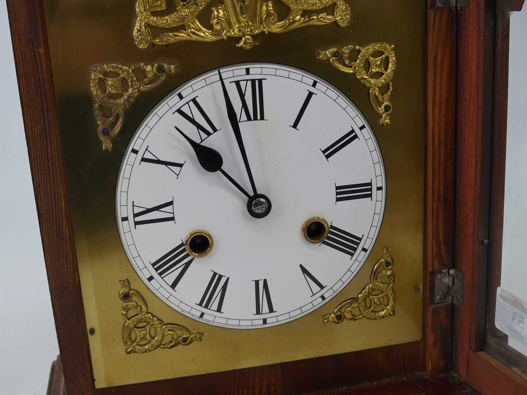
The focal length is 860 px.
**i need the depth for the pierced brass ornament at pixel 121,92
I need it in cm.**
The z-distance from the camera to the pierced brass ornament at pixel 121,92 is 47.7 centimetres.

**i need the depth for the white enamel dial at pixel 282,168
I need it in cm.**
The z-distance from the camera to the white enamel dial at pixel 282,168 is 50.3 centimetres.

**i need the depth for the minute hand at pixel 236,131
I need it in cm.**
The z-distance from the camera to the minute hand at pixel 236,131 is 49.1 centimetres.

